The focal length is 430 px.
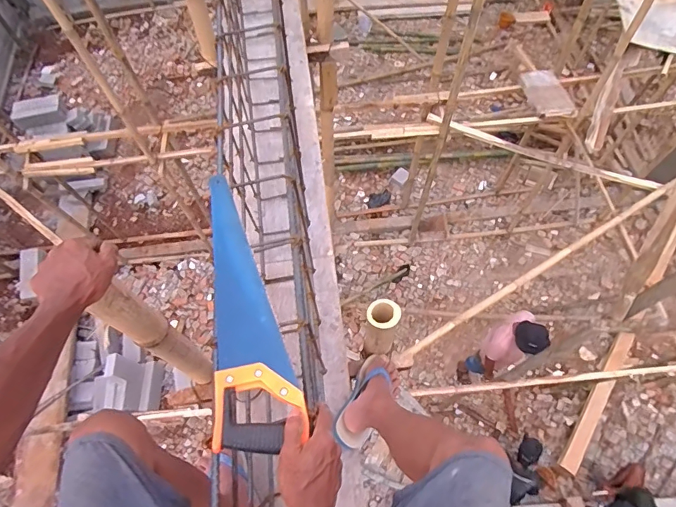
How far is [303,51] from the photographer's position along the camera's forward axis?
171.2 cm

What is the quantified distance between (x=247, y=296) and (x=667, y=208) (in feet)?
4.662

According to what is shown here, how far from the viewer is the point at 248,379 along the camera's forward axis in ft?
1.901

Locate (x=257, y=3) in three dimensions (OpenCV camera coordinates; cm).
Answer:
(-34.4, -106.8, 184.8)

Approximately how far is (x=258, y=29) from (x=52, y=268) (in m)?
1.535

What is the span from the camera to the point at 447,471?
573 millimetres

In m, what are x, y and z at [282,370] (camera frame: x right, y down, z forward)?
(-0.077, 0.161, 0.598)

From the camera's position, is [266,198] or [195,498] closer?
[195,498]

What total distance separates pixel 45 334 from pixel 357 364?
833 millimetres

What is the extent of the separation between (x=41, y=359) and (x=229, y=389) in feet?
0.725

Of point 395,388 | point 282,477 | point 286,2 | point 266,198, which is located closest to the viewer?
point 282,477

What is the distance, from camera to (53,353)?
0.448m

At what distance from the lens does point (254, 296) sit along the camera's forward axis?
2.102 ft

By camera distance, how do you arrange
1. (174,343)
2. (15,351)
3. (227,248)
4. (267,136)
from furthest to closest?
(267,136) → (174,343) → (227,248) → (15,351)

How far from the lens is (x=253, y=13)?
1790 mm

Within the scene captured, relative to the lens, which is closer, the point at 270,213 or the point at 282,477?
the point at 282,477

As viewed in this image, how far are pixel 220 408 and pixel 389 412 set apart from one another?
440 millimetres

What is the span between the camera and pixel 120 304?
2.073ft

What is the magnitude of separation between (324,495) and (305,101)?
132.6 centimetres

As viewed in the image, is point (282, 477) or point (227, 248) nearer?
point (282, 477)

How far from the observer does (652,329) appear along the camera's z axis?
1.528 meters

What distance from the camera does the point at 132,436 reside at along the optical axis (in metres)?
0.642

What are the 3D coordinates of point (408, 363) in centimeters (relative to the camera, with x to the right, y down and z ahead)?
(18.8, 29.6, 116.2)
